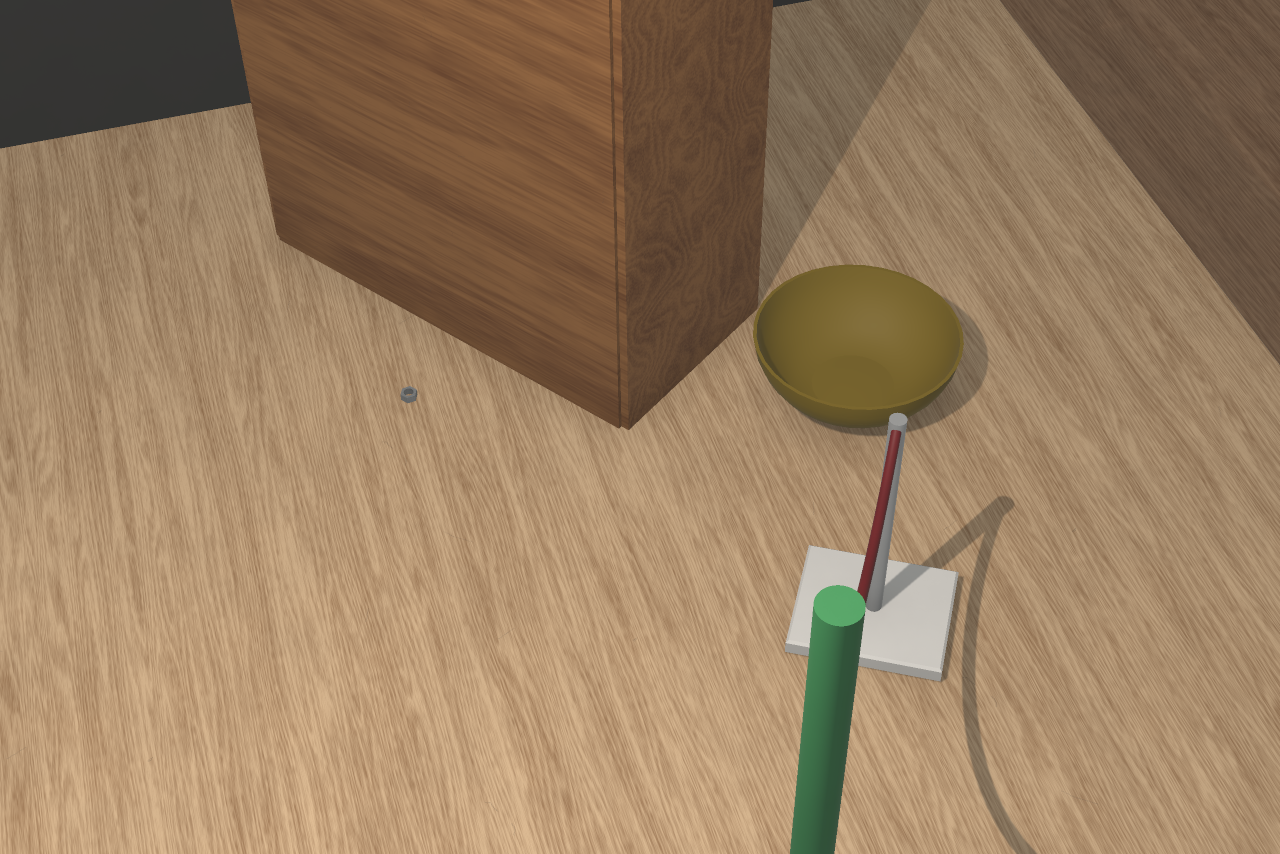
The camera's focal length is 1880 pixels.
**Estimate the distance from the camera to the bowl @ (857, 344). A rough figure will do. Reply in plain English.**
Its depth is about 5 ft.

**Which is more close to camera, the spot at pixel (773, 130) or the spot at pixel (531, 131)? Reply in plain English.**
Closer: the spot at pixel (531, 131)

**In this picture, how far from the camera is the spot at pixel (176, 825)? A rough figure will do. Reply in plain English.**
Looks like 4 ft.

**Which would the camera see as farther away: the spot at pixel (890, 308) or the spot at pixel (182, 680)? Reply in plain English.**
The more distant is the spot at pixel (890, 308).

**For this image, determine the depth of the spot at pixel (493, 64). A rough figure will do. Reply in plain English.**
Maybe 5 ft.

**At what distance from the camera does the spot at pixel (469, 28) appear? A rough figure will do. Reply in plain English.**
5 ft from the camera.

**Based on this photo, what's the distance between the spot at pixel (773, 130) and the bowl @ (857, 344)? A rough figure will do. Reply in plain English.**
It comes to 1 ft.

